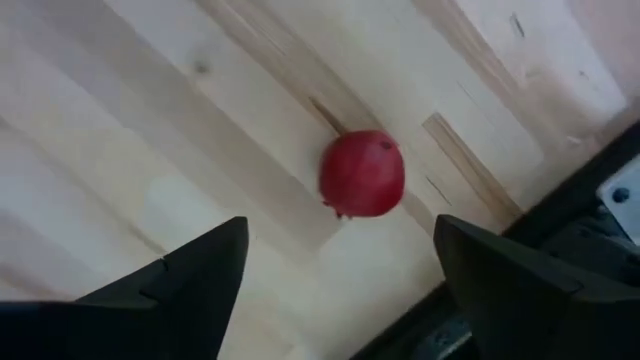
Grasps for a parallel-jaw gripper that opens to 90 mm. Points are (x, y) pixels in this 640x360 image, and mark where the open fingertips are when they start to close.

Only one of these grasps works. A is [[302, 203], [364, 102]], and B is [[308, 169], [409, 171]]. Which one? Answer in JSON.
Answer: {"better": "B", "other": "slips"}

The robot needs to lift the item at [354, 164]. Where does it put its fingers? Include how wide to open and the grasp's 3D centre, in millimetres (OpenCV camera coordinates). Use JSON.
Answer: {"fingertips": [[305, 201], [411, 138]], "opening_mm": 71, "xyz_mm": [23, -4, 187]}

